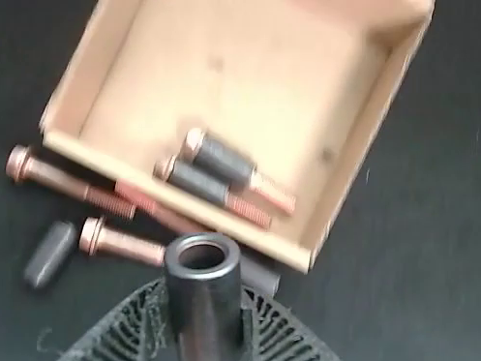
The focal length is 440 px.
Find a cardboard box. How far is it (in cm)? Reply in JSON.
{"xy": [353, 145], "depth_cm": 26.8}
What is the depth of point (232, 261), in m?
0.110
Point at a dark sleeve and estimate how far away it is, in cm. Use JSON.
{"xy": [204, 320], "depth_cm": 11.2}
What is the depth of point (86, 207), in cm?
26.8
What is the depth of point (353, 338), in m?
0.277
